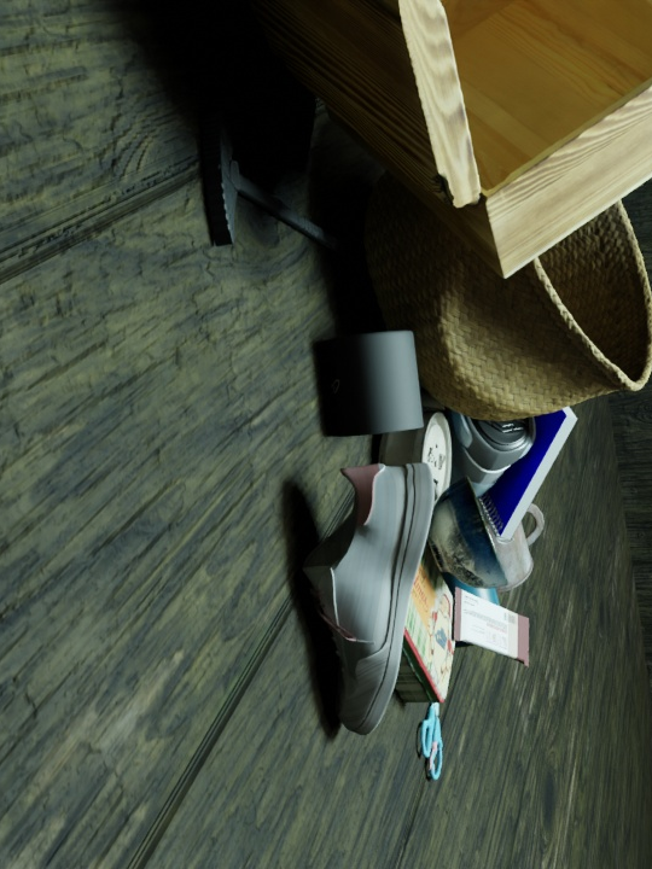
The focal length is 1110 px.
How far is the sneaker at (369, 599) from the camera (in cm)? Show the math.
Edge pixels: (412, 463), (353, 732)
Real span across the line of sight ~ 22.5 cm
Span in the image = sqrt((412 - 353)**2 + (732 - 463)**2) = 275 px
Depth = focal length * real span / span in the image = 1110 * 22.5 / 275 = 90.8 cm
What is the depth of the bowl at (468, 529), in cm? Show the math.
Edge pixels: (454, 483), (497, 588)
Real span across the line of sight ~ 11.2 cm
Span in the image = sqrt((497 - 454)**2 + (588 - 483)**2) = 113 px
Depth = focal length * real span / span in the image = 1110 * 11.2 / 113 = 110.0 cm
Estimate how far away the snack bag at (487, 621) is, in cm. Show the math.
Edge pixels: (456, 587), (529, 663)
Real span across the line of sight ~ 11.3 cm
Span in the image = sqrt((529 - 456)**2 + (663 - 587)**2) = 105 px
Depth = focal length * real span / span in the image = 1110 * 11.3 / 105 = 119.5 cm
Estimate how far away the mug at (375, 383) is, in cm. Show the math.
Edge pixels: (317, 382), (419, 382)
Real span across the line of sight ~ 9.3 cm
Span in the image = 419 - 317 = 102 px
Depth = focal length * real span / span in the image = 1110 * 9.3 / 102 = 101.2 cm
